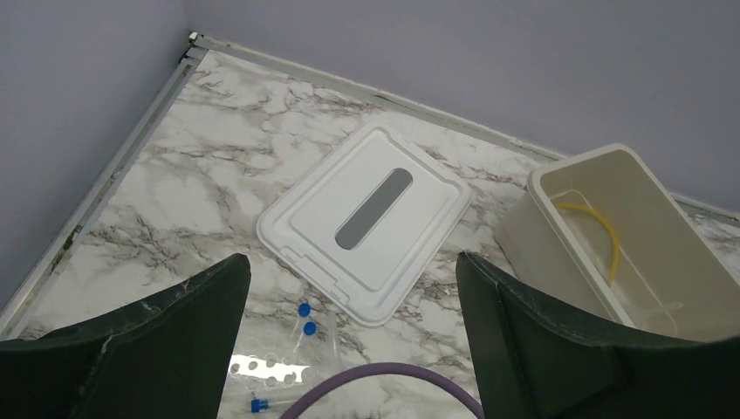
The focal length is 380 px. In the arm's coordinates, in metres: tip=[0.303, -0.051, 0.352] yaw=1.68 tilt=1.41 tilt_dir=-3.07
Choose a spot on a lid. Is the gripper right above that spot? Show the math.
Lid: pixel (366, 218)
Where the gripper would land: (292, 375)
Gap right in the image ≈ 0.082 m
Gap up in the image ≈ 0.205 m
Image right, in the arm's axes = (cos(yaw), sin(yaw)) = (cos(1.68), sin(1.68)) = (-0.109, 0.994)
Image up, in the arm's axes = (-sin(yaw), cos(yaw)) = (-0.994, -0.109)
Move = gap right × image right + gap up × image up = 0.082 × (-0.109, 0.994) + 0.205 × (-0.994, -0.109) = (-0.213, 0.059) m
New position = tip + move = (0.303, -0.051) + (-0.213, 0.059) = (0.090, 0.008) m
Distance to move = √((-0.213)² + 0.059²) = 0.221 m
Lined up (within 0.02 m)? 0.221 ≥ 0.02, so no
